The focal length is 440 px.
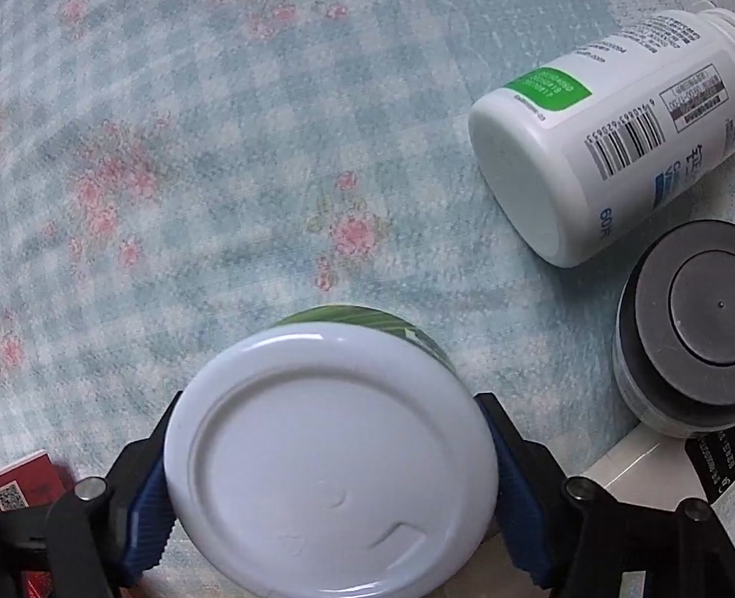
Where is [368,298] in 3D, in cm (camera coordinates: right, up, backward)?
(0.0, 0.0, -13.4)

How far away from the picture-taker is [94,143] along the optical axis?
136 millimetres

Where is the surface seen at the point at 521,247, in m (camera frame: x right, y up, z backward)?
(0.048, 0.016, -0.129)

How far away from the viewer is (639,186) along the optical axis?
86 mm

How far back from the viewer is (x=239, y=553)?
0.270 ft

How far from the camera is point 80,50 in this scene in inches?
5.24

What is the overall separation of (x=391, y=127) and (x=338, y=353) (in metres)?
0.080

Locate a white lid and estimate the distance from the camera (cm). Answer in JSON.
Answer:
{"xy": [332, 463], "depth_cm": 8.1}

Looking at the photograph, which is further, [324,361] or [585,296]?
[585,296]

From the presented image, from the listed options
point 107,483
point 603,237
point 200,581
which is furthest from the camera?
point 200,581

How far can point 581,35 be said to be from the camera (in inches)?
4.70

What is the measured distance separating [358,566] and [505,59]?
0.487 ft

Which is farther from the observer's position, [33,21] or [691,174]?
[33,21]

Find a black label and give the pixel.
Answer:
(709, 453)

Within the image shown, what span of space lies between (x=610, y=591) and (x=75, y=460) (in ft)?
0.635

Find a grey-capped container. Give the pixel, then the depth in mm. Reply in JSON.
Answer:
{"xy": [701, 327], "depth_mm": 83}

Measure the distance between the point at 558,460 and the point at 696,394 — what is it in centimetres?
6.4

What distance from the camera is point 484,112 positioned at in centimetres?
9.8

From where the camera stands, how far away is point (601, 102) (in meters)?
0.083

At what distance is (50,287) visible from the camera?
143 mm
